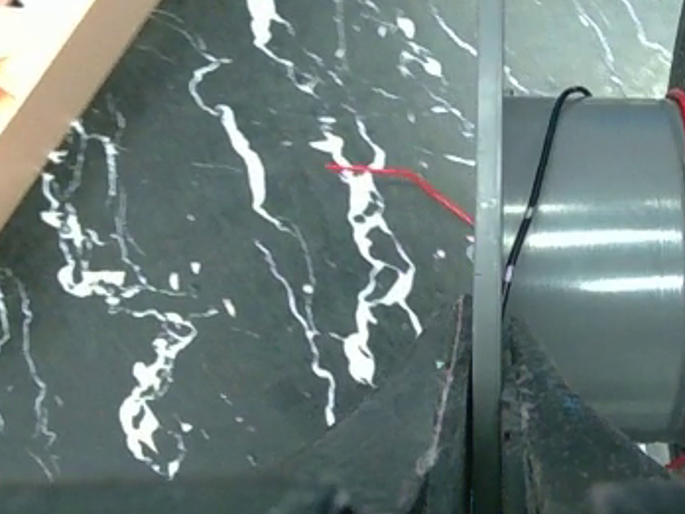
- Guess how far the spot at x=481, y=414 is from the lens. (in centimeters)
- Approximately 10.5 cm
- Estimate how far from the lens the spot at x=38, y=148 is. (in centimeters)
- Approximately 41.2 cm
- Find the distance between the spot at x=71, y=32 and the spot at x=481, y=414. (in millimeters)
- Approximately 321 mm
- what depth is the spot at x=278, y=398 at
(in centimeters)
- Approximately 38.9 cm
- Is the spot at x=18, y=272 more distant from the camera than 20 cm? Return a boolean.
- True
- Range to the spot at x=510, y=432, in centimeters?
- Approximately 8.8 cm
